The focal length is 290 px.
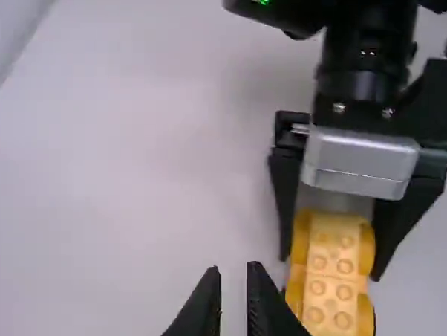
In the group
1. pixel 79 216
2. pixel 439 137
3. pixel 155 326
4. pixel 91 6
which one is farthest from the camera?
pixel 91 6

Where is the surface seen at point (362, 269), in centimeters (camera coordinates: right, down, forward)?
(8.9, 6.5, 18.0)

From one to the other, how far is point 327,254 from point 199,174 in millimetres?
130

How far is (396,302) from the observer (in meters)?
0.199

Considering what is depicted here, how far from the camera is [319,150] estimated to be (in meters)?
0.114

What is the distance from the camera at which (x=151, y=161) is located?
0.909 feet

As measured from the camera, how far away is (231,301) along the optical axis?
21.8 centimetres

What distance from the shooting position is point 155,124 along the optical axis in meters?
0.292

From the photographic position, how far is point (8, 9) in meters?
0.380

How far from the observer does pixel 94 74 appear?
33.4 centimetres

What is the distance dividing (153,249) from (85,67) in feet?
0.761

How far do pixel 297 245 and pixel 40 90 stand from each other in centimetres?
32.9

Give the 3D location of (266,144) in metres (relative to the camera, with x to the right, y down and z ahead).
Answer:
(0.039, -0.021, 0.264)

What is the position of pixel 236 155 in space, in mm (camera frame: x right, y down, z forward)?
(12, -12, 264)

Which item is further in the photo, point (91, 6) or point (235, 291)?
point (91, 6)

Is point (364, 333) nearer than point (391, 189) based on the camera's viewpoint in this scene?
No

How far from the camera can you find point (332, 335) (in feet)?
0.542

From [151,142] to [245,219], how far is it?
0.393ft

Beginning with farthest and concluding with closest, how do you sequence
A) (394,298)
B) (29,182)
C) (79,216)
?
(29,182)
(79,216)
(394,298)

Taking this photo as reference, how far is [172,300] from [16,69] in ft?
1.098

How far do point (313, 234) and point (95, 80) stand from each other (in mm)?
284

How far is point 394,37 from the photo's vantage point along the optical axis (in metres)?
0.153
